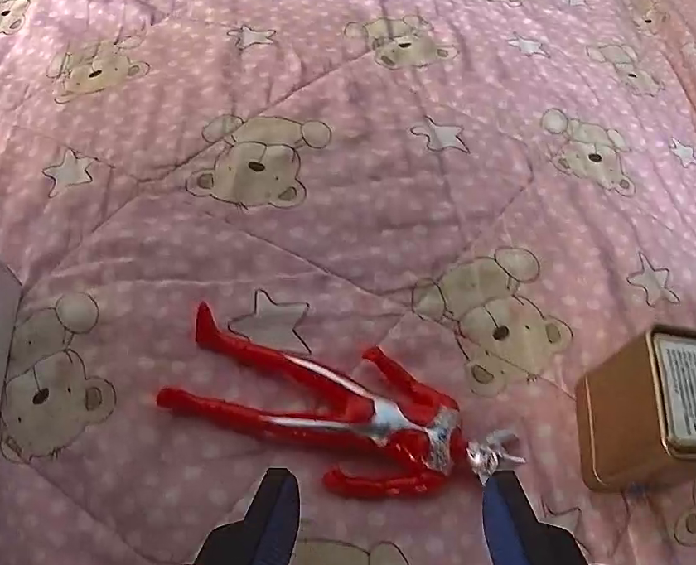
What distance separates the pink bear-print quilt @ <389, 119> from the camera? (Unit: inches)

9.6

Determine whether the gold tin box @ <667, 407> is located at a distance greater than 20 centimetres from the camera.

no

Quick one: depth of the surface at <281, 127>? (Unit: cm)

23.3

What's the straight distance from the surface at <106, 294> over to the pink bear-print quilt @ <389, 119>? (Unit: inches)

6.1

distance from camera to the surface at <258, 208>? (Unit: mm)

208

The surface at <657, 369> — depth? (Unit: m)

0.137

